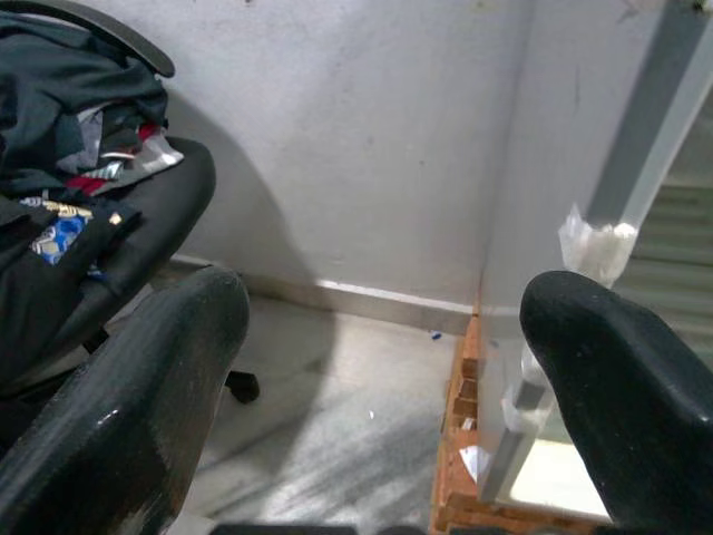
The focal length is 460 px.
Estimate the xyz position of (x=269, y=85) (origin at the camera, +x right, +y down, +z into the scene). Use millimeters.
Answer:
(-148, -307, 758)

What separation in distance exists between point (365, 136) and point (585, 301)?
2.407 ft

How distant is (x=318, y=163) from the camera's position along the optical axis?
835 millimetres

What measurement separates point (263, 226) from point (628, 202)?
807mm

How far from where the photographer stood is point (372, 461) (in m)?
0.842

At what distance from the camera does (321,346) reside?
102.4 centimetres

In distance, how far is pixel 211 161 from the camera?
75.1 centimetres

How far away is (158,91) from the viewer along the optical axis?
67.2 cm

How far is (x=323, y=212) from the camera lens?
0.902 meters

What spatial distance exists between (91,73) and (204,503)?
2.371 feet

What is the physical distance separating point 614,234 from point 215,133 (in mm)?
757

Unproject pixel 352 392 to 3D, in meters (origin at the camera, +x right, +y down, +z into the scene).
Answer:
(-0.009, 0.260, 0.939)

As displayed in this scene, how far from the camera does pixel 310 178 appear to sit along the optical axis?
860 mm

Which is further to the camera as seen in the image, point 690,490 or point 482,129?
point 482,129

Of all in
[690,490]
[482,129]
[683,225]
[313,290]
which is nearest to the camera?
[690,490]

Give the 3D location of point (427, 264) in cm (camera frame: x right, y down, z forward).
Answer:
(14.2, -0.6, 91.8)

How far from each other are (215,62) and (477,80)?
43.0cm

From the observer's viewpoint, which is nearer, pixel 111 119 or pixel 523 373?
pixel 523 373

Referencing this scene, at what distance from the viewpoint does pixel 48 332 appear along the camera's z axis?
49.9 centimetres

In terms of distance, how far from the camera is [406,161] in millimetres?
787

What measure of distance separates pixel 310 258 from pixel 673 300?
69.4 centimetres

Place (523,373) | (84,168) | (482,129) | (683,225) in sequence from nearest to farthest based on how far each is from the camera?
(523,373), (683,225), (84,168), (482,129)

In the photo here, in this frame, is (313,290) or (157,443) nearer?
(157,443)
